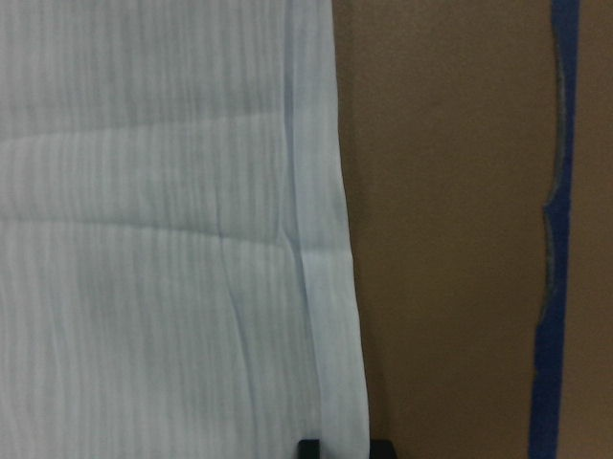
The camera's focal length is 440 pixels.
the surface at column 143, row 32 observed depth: 5.9in
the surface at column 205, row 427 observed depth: 5.8in
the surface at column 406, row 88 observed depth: 6.0in
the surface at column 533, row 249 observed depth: 6.0in
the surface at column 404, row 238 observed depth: 6.0in
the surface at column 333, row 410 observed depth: 5.9in
